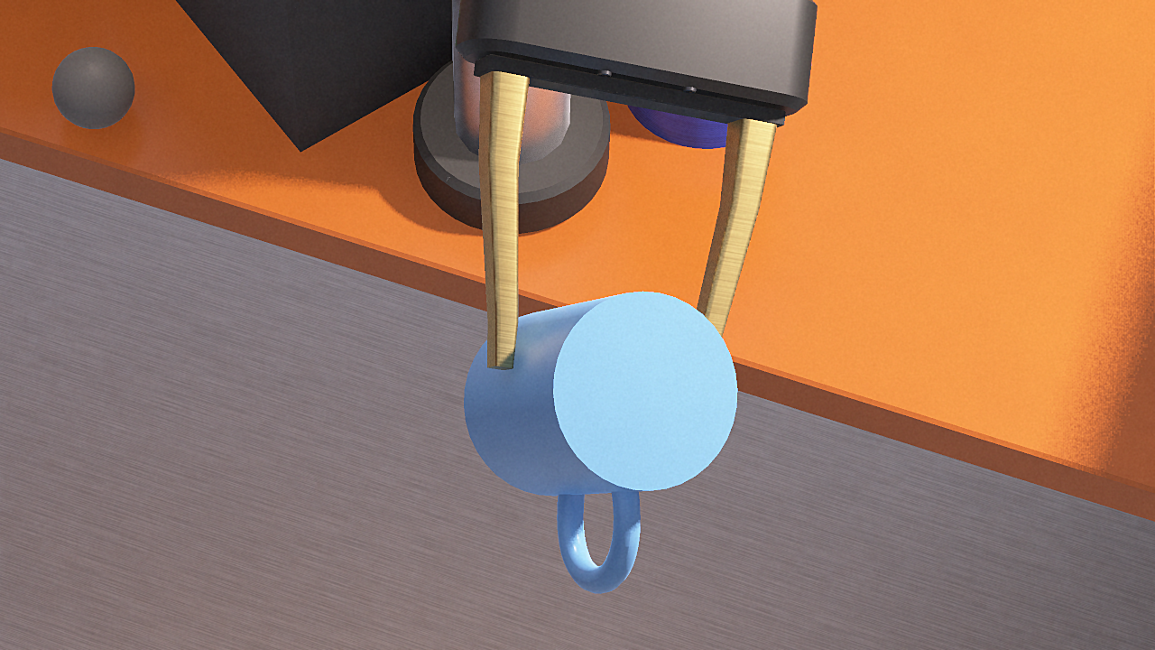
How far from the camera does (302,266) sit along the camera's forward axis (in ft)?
8.184

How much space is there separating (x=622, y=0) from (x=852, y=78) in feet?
1.757

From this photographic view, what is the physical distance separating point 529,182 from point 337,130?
0.120 m

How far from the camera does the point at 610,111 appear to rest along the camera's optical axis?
5.330 ft

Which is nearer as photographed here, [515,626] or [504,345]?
[504,345]

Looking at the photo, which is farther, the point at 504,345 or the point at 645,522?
the point at 645,522

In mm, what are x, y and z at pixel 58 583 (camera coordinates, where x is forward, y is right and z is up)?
(2336, -396, -197)

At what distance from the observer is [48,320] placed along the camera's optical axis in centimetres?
246.2

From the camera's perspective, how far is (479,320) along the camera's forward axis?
2.470 meters

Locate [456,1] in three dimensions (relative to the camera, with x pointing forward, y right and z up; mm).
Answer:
(1477, -58, 156)

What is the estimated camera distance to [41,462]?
2392mm

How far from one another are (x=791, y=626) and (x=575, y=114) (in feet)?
2.752

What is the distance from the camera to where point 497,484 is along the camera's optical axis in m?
2.390

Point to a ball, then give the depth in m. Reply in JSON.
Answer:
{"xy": [93, 88], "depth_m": 1.578}

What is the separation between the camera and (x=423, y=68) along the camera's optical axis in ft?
5.318

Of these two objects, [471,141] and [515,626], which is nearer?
[471,141]

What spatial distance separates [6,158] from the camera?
1.632 meters

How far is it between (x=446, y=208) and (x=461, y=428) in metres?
0.850
